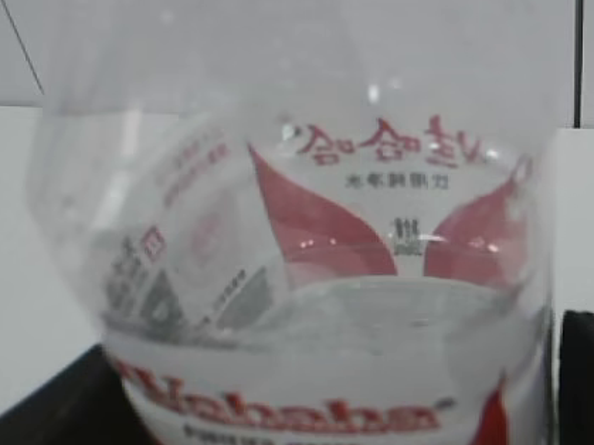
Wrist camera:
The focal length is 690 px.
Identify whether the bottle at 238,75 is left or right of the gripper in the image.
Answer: left
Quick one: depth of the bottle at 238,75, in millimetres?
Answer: 455 millimetres
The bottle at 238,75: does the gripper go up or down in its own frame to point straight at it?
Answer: down
